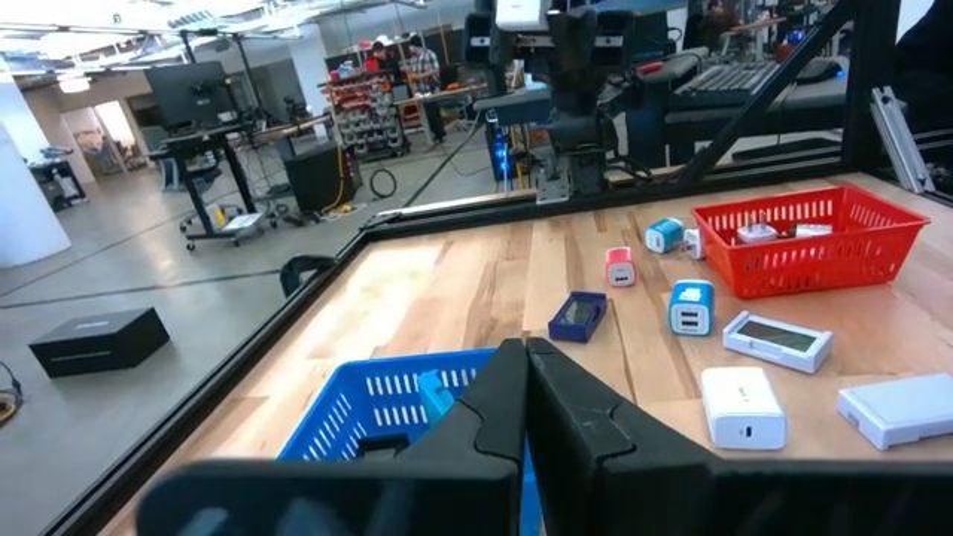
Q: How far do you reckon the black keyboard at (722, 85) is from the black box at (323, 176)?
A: 149.4 inches
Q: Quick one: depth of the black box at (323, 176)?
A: 165.4 inches
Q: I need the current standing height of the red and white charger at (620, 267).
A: 1.0 inches
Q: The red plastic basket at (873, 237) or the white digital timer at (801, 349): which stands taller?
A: the red plastic basket
